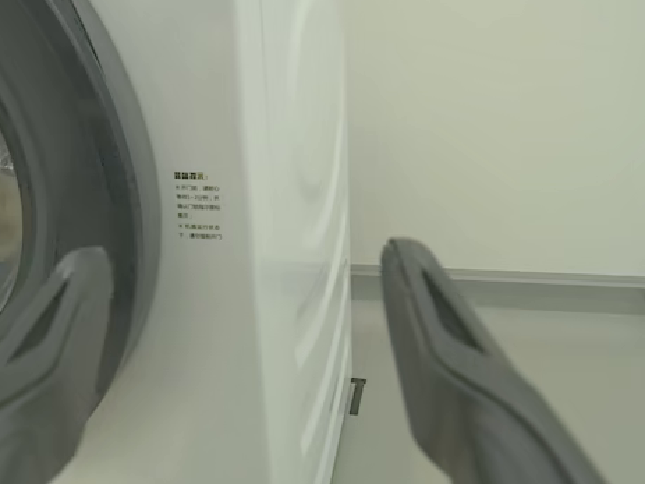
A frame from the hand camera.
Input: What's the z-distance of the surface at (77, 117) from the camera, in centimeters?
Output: I'd estimate 38cm.
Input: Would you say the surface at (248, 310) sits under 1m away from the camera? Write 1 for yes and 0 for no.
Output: 1
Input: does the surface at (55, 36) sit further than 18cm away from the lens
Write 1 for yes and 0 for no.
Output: 1
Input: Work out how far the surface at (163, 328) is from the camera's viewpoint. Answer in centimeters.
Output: Maybe 47cm.
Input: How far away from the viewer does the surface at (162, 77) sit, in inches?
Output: About 15in from the camera.
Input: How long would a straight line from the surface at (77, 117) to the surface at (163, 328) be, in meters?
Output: 0.16m or so.
